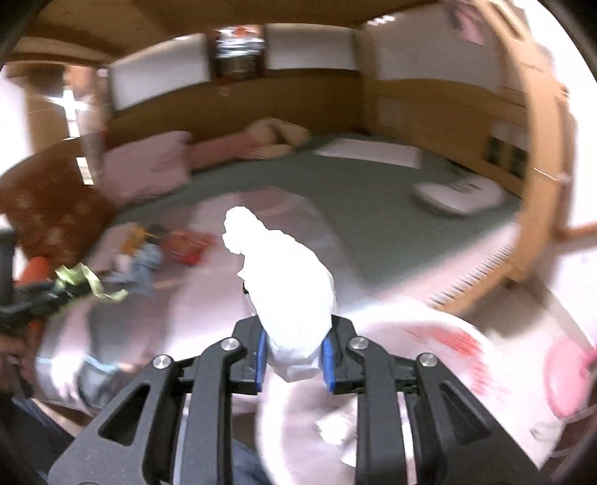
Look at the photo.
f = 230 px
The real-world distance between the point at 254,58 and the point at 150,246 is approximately 1591 mm.
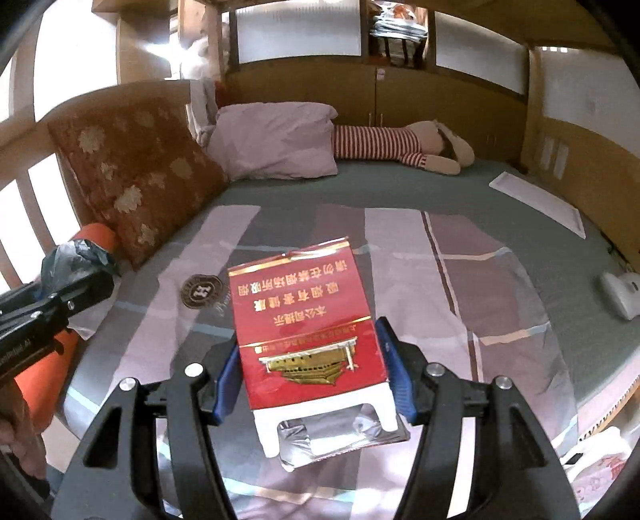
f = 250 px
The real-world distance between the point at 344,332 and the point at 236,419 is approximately 231 mm.
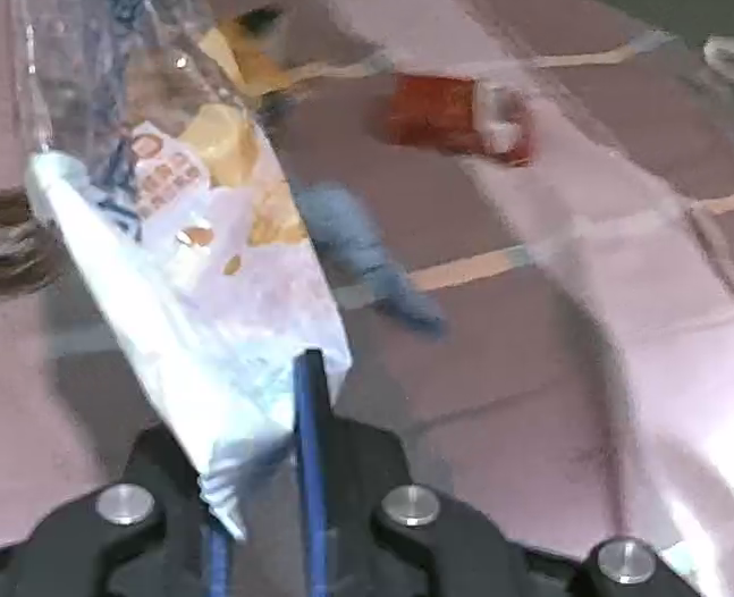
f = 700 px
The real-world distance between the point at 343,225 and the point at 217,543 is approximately 298 mm.
